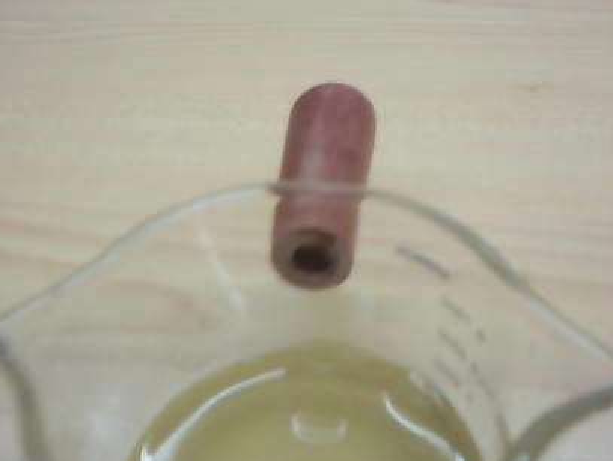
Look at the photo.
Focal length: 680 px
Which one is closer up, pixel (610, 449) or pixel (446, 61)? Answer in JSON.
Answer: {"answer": "pixel (610, 449)"}
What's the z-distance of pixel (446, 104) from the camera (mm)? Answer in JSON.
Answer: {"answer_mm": 226}
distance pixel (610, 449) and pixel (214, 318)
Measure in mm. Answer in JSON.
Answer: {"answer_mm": 86}
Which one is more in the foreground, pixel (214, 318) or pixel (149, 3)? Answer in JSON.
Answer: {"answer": "pixel (214, 318)"}
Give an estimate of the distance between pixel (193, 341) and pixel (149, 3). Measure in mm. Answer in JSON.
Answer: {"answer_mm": 201}
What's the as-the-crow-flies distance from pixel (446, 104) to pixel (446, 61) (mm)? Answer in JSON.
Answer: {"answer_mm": 31}
